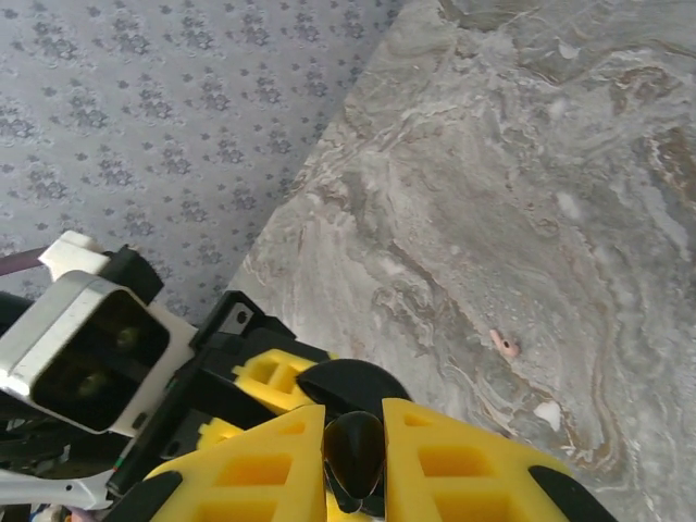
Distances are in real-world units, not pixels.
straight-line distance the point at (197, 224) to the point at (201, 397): 60 cm
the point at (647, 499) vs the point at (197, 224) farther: the point at (197, 224)
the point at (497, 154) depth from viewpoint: 45 cm
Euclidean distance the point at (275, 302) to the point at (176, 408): 46 cm
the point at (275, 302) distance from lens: 62 cm
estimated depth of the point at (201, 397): 17 cm
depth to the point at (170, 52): 59 cm
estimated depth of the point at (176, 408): 16 cm
